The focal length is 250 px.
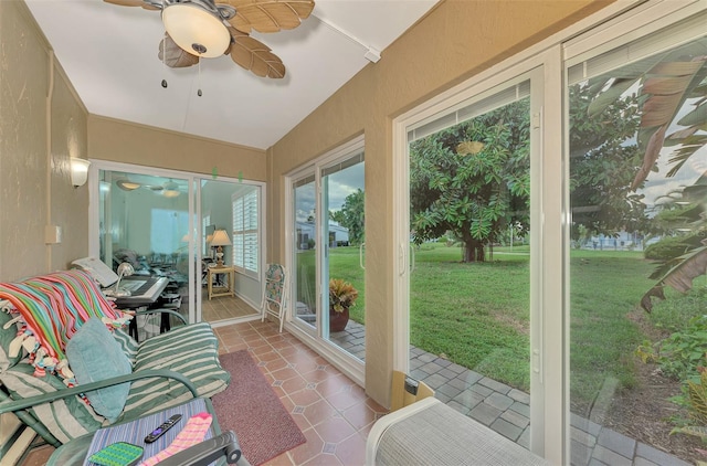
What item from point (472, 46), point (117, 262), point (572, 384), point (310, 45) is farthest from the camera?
point (117, 262)

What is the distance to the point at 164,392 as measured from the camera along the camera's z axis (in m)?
1.37

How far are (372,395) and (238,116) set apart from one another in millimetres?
3192

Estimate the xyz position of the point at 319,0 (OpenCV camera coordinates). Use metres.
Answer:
(-0.20, -1.37, 1.50)

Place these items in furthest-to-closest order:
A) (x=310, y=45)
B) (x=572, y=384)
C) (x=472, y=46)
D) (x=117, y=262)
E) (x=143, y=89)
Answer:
(x=117, y=262) > (x=143, y=89) > (x=310, y=45) > (x=472, y=46) > (x=572, y=384)

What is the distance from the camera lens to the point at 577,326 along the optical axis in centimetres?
114

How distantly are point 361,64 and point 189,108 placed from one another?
2.00 meters

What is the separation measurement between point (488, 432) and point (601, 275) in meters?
0.82

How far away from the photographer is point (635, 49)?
101 centimetres

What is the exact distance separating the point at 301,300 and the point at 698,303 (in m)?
3.32

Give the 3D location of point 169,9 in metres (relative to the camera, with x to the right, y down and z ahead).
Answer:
(-0.74, -0.89, 1.02)

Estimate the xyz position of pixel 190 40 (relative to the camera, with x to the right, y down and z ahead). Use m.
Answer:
(-0.71, -0.84, 1.10)

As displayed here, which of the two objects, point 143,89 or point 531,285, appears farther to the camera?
point 143,89

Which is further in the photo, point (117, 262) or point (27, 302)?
point (117, 262)

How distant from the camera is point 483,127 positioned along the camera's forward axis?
1499mm

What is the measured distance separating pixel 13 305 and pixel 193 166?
2.84m

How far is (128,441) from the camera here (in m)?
1.04

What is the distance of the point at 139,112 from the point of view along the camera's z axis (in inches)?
113

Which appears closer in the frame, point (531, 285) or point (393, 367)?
point (531, 285)

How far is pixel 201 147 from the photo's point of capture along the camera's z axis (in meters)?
3.59

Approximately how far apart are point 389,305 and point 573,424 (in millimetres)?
1106

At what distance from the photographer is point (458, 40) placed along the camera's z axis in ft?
4.64

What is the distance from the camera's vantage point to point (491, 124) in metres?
1.46
